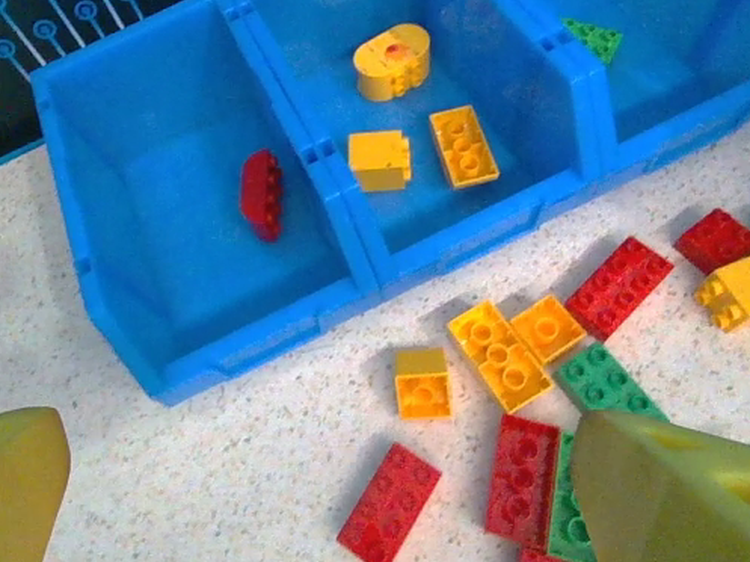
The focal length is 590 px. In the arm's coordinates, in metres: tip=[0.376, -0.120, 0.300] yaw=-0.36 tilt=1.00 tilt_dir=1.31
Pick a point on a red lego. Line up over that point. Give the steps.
Red lego: pixel (384, 517)
Spot straight below the gripper: (395, 528)
Offset right in the picture ~ -0.006 m
Offset up in the picture ~ 0.005 m
Picture right, in the arm's axes = (cos(yaw), sin(yaw)) = (cos(-0.36), sin(-0.36)) = (0.936, -0.352)
Picture up, in the arm's axes = (-sin(yaw), cos(yaw)) = (0.352, 0.936)
Move = offset right * picture right + offset up * picture up = -0.006 * (0.936, -0.352) + 0.005 * (0.352, 0.936) = (-0.004, 0.007) m
Target = tip + move = (0.376, -0.120) + (-0.004, 0.007) = (0.372, -0.113) m
Distance to move = sqrt((-0.004)**2 + 0.007**2) = 0.008 m
Lined up to begin with (within 0.02 m)? 0.008 < 0.02, so yes
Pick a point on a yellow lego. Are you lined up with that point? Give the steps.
Yellow lego: pixel (390, 61)
Spot straight below the gripper: (395, 528)
Offset right in the picture ~ 0.017 m
Offset up in the picture ~ 0.324 m
Picture right, in the arm's axes = (cos(yaw), sin(yaw)) = (cos(-0.36), sin(-0.36)) = (0.936, -0.352)
Picture up, in the arm's axes = (-sin(yaw), cos(yaw)) = (0.352, 0.936)
Move = offset right * picture right + offset up * picture up = 0.017 * (0.936, -0.352) + 0.324 * (0.352, 0.936) = (0.130, 0.297) m
Target = tip + move = (0.376, -0.120) + (0.130, 0.297) = (0.506, 0.177) m
Distance to move = sqrt(0.130**2 + 0.297**2) = 0.324 m
Lined up (within 0.02 m)? 0.324 >= 0.02, so no
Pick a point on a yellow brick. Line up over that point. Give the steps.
Yellow brick: pixel (423, 392)
Spot straight below the gripper: (395, 528)
Offset right in the picture ~ 0.021 m
Offset up in the picture ~ 0.076 m
Picture right, in the arm's axes = (cos(yaw), sin(yaw)) = (cos(-0.36), sin(-0.36)) = (0.936, -0.352)
Picture up, in the arm's axes = (-sin(yaw), cos(yaw)) = (0.352, 0.936)
Move = offset right * picture right + offset up * picture up = 0.021 * (0.936, -0.352) + 0.076 * (0.352, 0.936) = (0.046, 0.064) m
Target = tip + move = (0.376, -0.120) + (0.046, 0.064) = (0.422, -0.056) m
Distance to move = sqrt(0.046**2 + 0.064**2) = 0.079 m
Lined up to begin with (within 0.02 m)? 0.079 >= 0.02, so no
